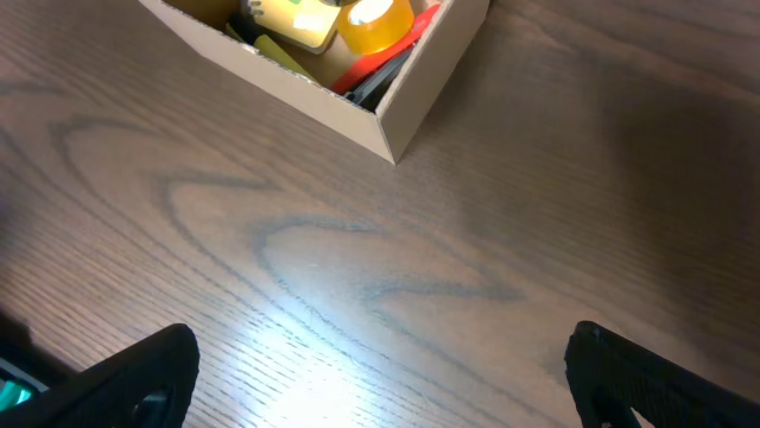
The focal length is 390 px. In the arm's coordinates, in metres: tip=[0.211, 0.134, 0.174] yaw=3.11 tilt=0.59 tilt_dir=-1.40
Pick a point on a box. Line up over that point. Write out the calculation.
Box: pixel (381, 130)
Spot straight below the gripper: (411, 299)
Offset right in the image ≈ -0.012 m
Offset up in the image ≈ 0.096 m
Image right, in the arm's axes = (cos(yaw), sin(yaw)) = (cos(3.11), sin(3.11)) = (-1.000, 0.032)
Image up, in the arm's axes = (-sin(yaw), cos(yaw)) = (-0.032, -1.000)
Move = offset right * image right + offset up * image up = -0.012 * (-1.000, 0.032) + 0.096 * (-0.032, -1.000) = (0.009, -0.096) m
New position = tip + move = (0.211, 0.134) + (0.009, -0.096) = (0.220, 0.038) m
Length of the move = sqrt(0.009^2 + (-0.096)^2) = 0.096 m
Already lined up (within 0.02 m)? 0.096 >= 0.02, so no
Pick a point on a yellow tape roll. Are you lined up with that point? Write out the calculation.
Yellow tape roll: pixel (375, 21)
Spot straight below the gripper: (411, 299)
Offset right in the image ≈ -0.021 m
Offset up in the image ≈ 0.184 m
Image right, in the arm's axes = (cos(yaw), sin(yaw)) = (cos(3.11), sin(3.11)) = (-1.000, 0.032)
Image up, in the arm's axes = (-sin(yaw), cos(yaw)) = (-0.032, -1.000)
Move = offset right * image right + offset up * image up = -0.021 * (-1.000, 0.032) + 0.184 * (-0.032, -1.000) = (0.015, -0.185) m
New position = tip + move = (0.211, 0.134) + (0.015, -0.185) = (0.226, -0.051) m
Length of the move = sqrt(0.015^2 + (-0.185)^2) = 0.186 m
Lined up (within 0.02 m)? 0.186 >= 0.02, so no
